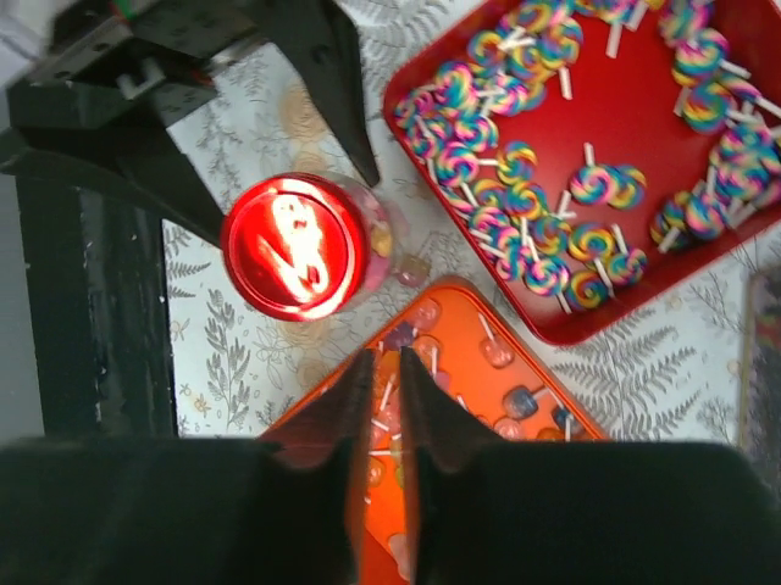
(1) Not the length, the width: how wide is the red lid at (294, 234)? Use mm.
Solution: around 63 mm
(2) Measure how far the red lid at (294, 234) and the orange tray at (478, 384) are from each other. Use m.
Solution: around 0.190 m
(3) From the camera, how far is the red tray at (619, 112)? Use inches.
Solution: around 11.6 in
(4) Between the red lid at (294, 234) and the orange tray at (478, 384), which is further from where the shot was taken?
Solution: the orange tray
